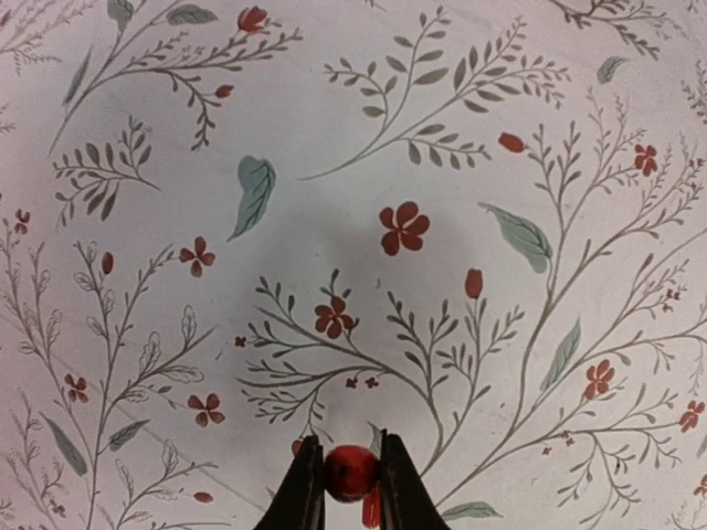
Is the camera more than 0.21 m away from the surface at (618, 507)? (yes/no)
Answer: no
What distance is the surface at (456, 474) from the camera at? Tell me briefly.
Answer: The distance between the lens and the surface at (456, 474) is 0.120 m.
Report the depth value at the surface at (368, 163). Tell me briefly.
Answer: Seen from the camera, the surface at (368, 163) lies at a depth of 0.117 m.
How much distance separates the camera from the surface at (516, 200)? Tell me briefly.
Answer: In camera coordinates, the surface at (516, 200) has a depth of 0.116 m.
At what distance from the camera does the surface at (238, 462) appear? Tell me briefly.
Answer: The surface at (238, 462) sits 0.122 m from the camera.
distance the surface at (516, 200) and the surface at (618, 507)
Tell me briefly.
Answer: The distance separating the surface at (516, 200) and the surface at (618, 507) is roughly 0.154 m.
